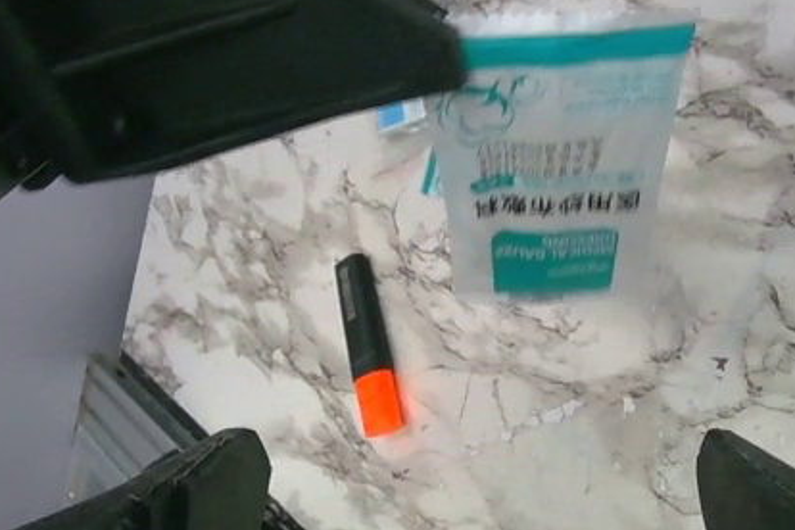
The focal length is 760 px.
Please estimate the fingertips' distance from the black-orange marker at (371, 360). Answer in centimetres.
Straight-line range from the fingertips to the black-orange marker at (371, 360): 28.0 cm.
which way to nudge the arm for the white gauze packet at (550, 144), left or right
Measured against the claw, the white gauze packet at (550, 144) lies right.
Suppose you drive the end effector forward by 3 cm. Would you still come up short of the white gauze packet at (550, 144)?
Yes
